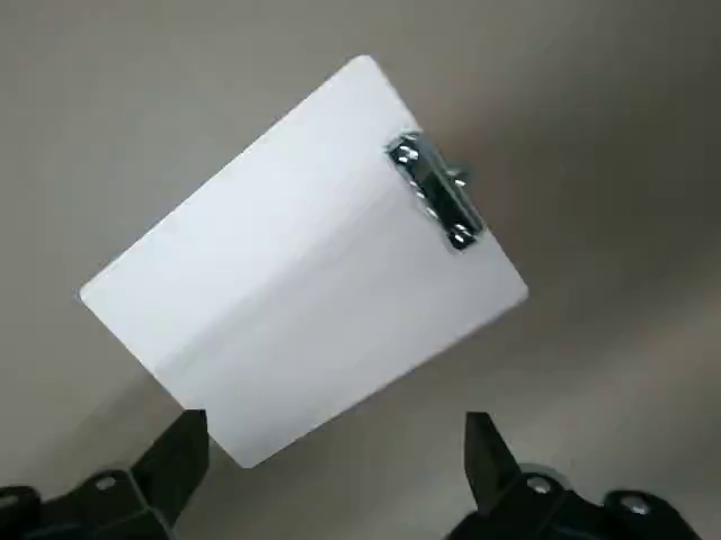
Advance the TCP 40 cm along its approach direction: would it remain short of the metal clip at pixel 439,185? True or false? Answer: False.
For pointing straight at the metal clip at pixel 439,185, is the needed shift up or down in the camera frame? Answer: Up.
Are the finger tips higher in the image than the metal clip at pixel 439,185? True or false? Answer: False.
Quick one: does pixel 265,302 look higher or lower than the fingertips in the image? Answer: Higher.
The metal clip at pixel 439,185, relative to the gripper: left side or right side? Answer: Right.
